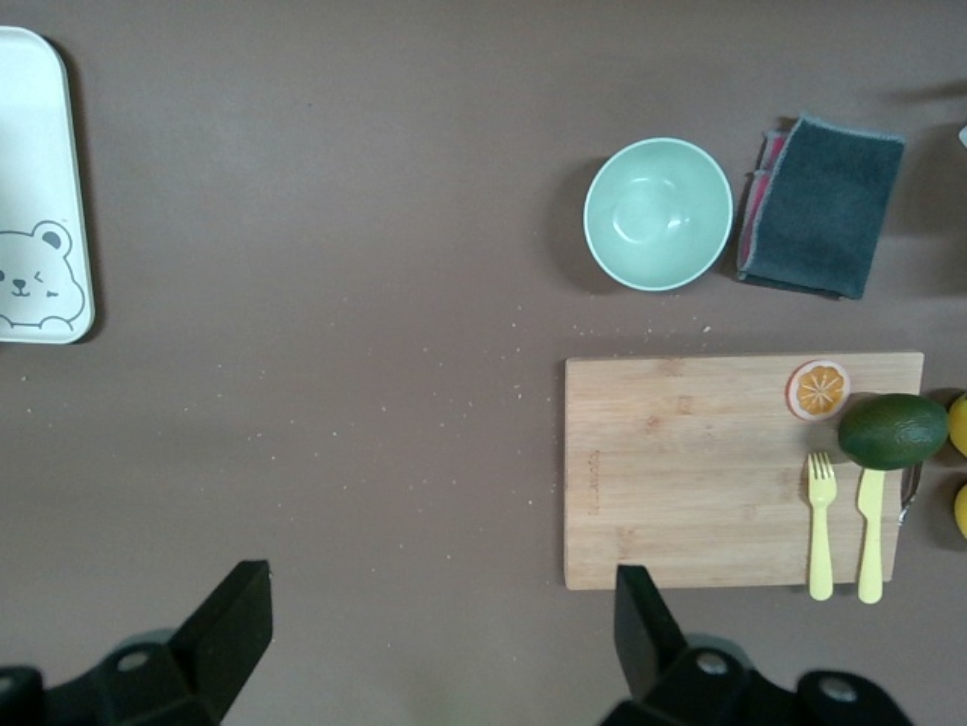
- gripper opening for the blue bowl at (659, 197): 11.7cm
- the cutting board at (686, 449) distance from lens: 55.4cm
